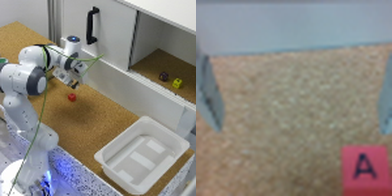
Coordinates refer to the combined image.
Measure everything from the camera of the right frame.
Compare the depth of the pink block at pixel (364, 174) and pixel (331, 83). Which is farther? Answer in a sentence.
Pixel (331, 83) is further away.
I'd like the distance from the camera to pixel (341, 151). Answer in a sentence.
It's roughly 29.9 centimeters from the lens.
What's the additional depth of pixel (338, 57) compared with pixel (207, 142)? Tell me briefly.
Approximately 5.0 centimeters.
